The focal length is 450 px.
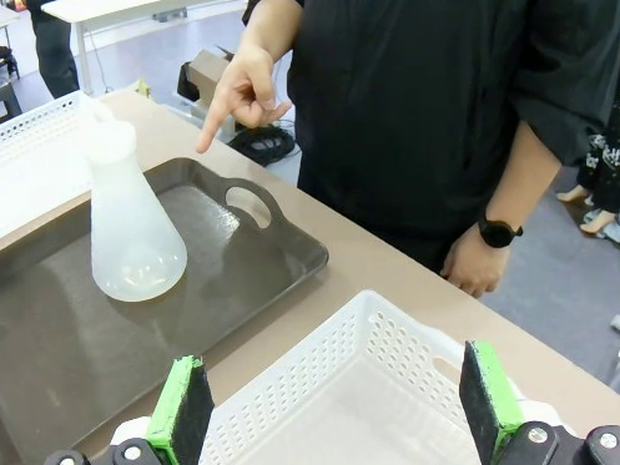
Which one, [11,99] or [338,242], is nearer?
[338,242]

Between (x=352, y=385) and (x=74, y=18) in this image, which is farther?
(x=74, y=18)

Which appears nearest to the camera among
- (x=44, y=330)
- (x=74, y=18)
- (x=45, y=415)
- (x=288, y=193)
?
(x=45, y=415)

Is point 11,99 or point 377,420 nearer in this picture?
point 377,420

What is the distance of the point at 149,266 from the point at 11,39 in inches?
198.84

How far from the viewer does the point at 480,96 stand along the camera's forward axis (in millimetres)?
490

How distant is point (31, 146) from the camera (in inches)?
25.71

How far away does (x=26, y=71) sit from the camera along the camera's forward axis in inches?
128.54

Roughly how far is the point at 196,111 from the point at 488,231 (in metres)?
2.06

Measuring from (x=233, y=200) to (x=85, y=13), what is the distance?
1.54m

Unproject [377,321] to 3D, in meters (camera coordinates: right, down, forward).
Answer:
(0.058, 0.076, 0.380)

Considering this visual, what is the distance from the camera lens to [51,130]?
26.28 inches

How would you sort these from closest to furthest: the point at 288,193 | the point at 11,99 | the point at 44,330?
the point at 44,330
the point at 288,193
the point at 11,99

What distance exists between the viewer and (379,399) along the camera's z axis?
38.2 cm

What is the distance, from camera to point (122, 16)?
159.6cm

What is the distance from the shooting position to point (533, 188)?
0.54 metres

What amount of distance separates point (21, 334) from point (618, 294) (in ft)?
7.04

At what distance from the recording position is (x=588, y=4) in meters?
0.36

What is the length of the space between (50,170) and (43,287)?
0.884 feet

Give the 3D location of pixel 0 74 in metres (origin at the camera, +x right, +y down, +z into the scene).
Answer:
(-2.669, -1.394, 3.085)

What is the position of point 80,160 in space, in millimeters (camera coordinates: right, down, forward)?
(-372, -120, 663)

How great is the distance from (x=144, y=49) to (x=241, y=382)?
393.3 cm

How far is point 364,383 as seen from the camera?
1.294 ft
